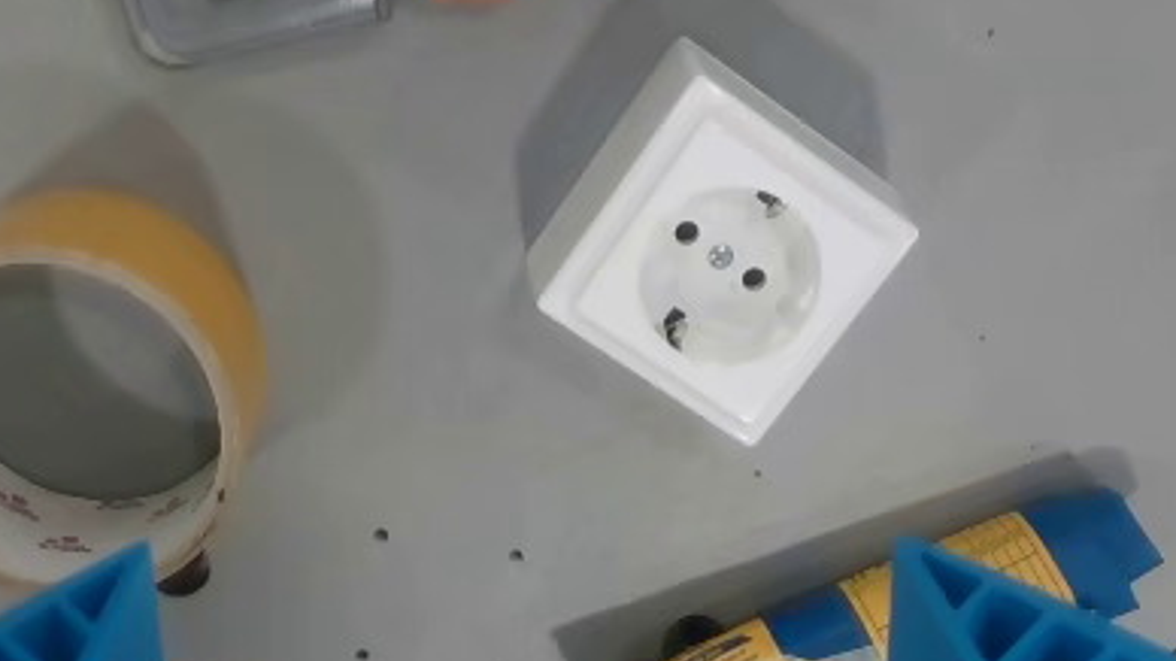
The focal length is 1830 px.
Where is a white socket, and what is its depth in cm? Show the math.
Position in the image: (713, 250)
Endpoints: (591, 158), (837, 335)
Span in the image = sqrt((837 - 591)^2 + (335 - 158)^2) = 303 px
Physical span ≈ 7.0 cm
Depth = focal length * physical span / span in the image = 1830 * 7.0 / 303 = 42.3 cm
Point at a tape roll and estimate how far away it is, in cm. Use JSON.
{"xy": [19, 532], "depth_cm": 44.5}
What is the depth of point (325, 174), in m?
0.438
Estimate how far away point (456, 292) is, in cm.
45.1
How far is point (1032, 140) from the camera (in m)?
0.436
